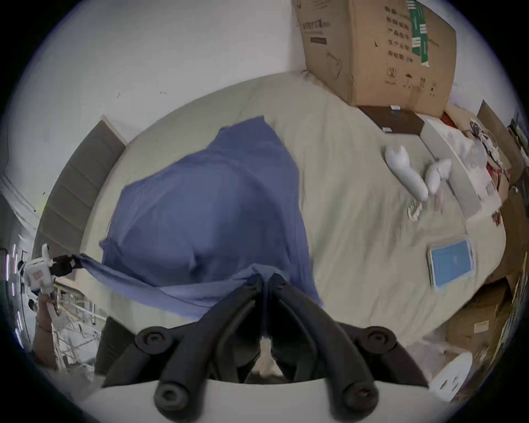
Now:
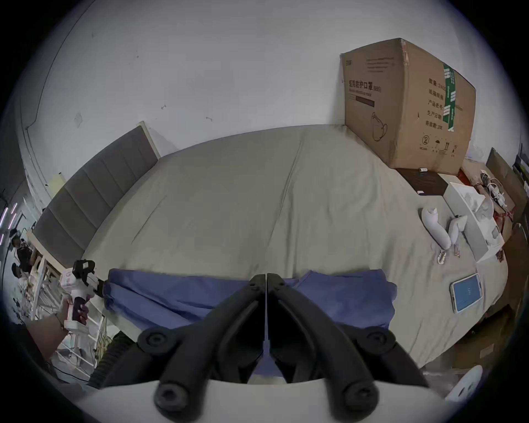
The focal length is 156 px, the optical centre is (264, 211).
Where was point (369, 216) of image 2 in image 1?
[310, 159]
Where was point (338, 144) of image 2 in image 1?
[291, 89]
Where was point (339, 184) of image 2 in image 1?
[280, 129]
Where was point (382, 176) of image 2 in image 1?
[337, 115]
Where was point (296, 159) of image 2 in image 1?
[241, 112]
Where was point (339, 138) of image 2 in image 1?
[294, 83]
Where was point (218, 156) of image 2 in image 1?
[172, 128]
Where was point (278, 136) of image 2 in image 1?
[230, 93]
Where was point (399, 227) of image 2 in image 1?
[351, 169]
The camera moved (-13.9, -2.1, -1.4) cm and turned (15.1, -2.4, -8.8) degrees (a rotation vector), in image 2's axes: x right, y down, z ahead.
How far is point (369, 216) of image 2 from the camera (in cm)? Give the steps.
Match in image 1: (310, 159)
Lens distortion: too large to triangulate
Estimated depth ~ 32.6 cm
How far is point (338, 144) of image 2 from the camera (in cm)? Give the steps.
Match in image 1: (291, 89)
Lens distortion: too large to triangulate
Estimated depth ~ 62.0 cm
